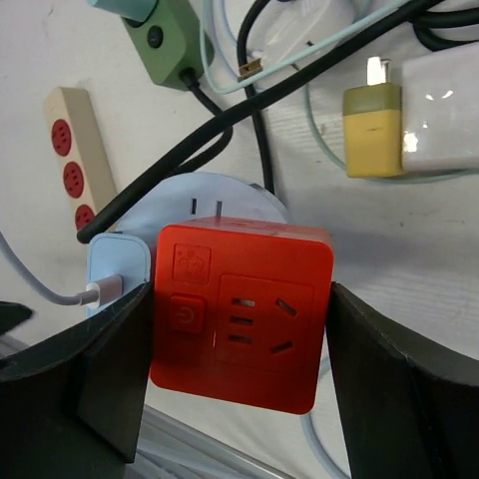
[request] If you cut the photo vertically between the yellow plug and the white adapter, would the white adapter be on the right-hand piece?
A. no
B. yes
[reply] B.
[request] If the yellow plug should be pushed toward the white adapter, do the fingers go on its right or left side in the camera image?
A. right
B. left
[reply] B.
